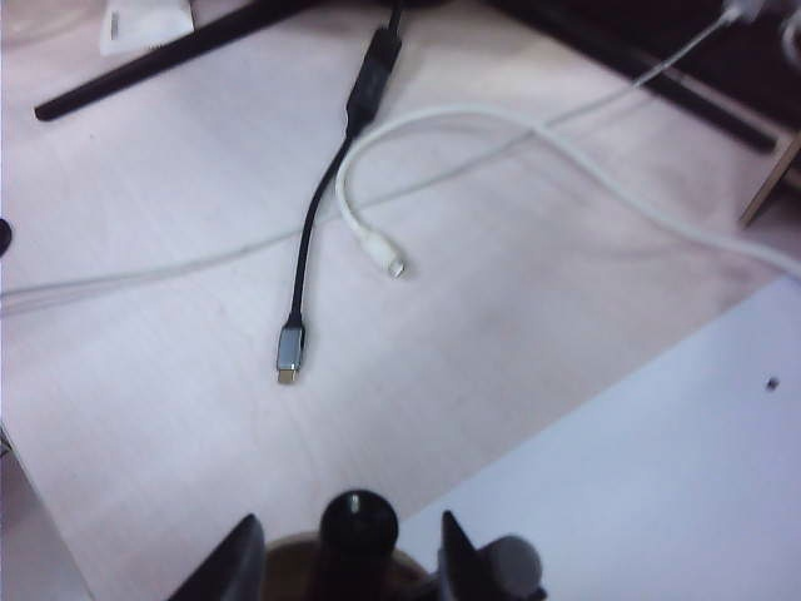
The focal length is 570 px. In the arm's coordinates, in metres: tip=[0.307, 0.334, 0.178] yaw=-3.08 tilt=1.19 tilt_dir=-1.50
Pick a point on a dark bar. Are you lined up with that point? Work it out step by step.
Dark bar: pixel (627, 61)
Going straight down, the gripper lands at: (361, 539)
Offset right in the image: about 0.148 m
Offset up in the image: about 0.340 m
Image right, in the arm's axes = (cos(yaw), sin(yaw)) = (cos(-3.08), sin(-3.08)) = (-0.998, -0.062)
Image up, in the arm's axes = (-sin(yaw), cos(yaw)) = (0.062, -0.998)
Move = offset right * image right + offset up * image up = 0.148 * (-0.998, -0.062) + 0.340 * (0.062, -0.998) = (-0.127, -0.348) m
Goal = tip + move = (0.307, 0.334) + (-0.127, -0.348) = (0.180, -0.014) m
Length of the move = sqrt((-0.127)^2 + (-0.348)^2) = 0.370 m
Lined up (within 0.02 m)? 0.370 >= 0.02, so no
